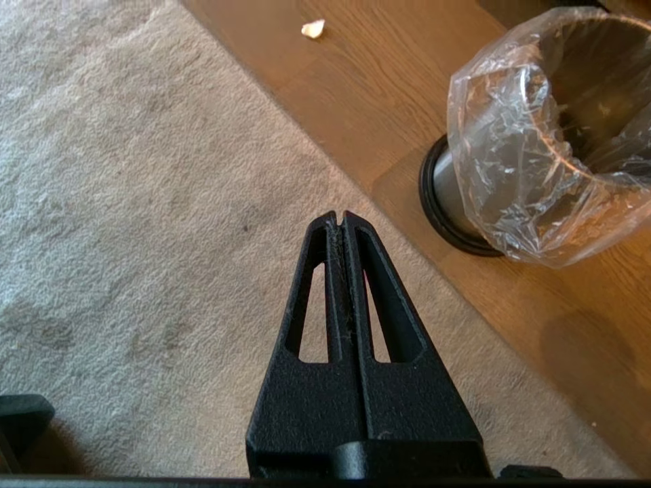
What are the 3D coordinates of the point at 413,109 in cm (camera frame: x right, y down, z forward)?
(15.6, -23.7, 79.8)

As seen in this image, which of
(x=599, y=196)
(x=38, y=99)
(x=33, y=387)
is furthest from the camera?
(x=38, y=99)

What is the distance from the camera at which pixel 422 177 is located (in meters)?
0.753

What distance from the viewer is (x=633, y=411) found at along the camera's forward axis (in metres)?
0.713

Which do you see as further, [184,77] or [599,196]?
[184,77]

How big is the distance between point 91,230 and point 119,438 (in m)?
0.323

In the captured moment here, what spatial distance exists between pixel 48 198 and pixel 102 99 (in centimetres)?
19.2

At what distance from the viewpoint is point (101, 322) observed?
2.166ft

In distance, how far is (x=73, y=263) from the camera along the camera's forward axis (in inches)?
26.63

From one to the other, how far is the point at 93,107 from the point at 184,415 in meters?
0.531

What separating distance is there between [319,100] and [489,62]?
14.21 inches

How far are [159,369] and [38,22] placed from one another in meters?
0.648

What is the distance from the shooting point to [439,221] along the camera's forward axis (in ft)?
2.403

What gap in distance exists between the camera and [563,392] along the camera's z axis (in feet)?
2.323

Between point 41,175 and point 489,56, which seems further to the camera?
point 41,175

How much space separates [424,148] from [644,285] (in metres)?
0.427

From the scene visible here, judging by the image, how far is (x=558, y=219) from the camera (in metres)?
0.456

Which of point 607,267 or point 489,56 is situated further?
point 607,267

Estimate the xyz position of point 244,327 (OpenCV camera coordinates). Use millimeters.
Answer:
(-126, 129, 680)

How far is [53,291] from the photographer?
66.5 cm

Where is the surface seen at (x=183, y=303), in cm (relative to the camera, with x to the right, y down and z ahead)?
(-22.1, 9.3, 67.9)

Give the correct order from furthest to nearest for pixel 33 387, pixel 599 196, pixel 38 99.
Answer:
pixel 38 99 → pixel 33 387 → pixel 599 196

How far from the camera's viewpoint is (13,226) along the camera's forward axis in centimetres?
68.3
